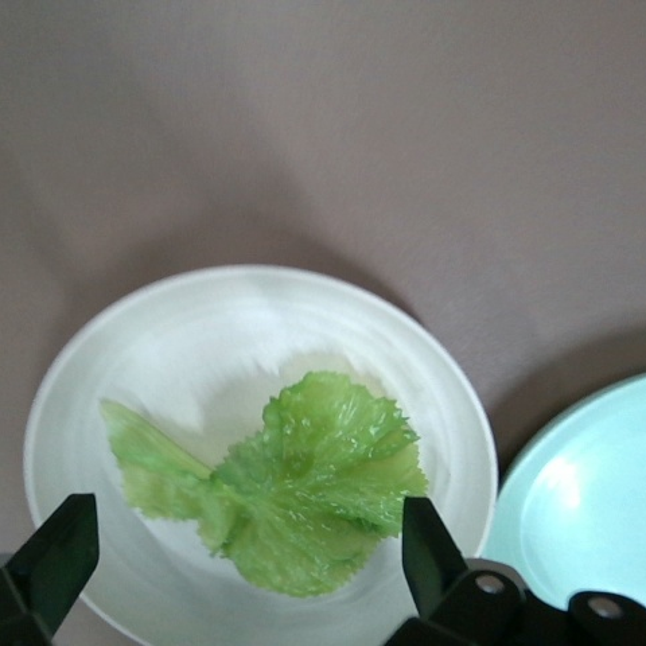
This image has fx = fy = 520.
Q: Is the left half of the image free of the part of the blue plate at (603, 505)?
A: yes
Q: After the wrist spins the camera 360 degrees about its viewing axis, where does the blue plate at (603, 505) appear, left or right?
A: right
